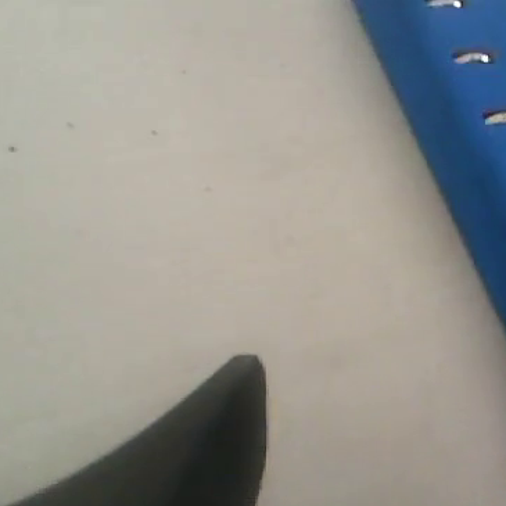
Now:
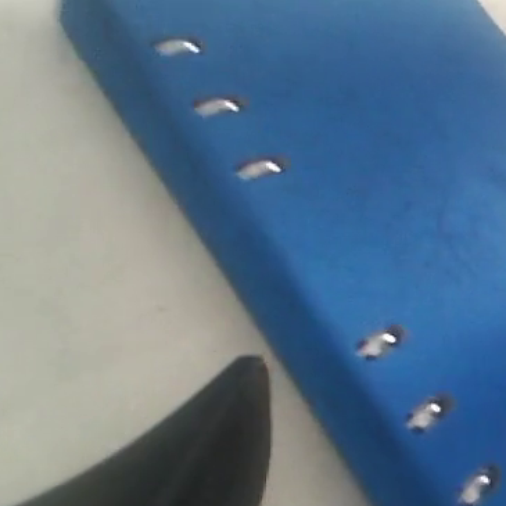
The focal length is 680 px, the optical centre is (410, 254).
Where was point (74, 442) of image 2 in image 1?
[365, 404]
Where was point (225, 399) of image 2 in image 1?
on the gripper
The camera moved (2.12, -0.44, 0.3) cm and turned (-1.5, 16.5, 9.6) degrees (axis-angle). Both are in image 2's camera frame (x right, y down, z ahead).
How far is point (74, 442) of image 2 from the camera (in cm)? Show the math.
Same point in image 1: (365, 404)
Lens distortion: small
Corrected for the turn = (365, 404) rotated by (1.5, -16.5, -9.6) degrees = (187, 416)
Disparity in x = 187 − 74 = 113 px
Pixels from centre = 187 − 410 = -223 px
Depth = (focal length × move right − pixels from centre × move ahead) ÷ disparity = (680 × 2.12 − (-223) × 0.3) ÷ 113 = (1441.6 − (-66.9)) ÷ 113 = 1508.5 ÷ 113 = 13.3 cm
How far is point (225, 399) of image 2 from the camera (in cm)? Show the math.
Same point in image 1: it moves with the camera, so can't triangulate
Depth ≈ 9.7 cm
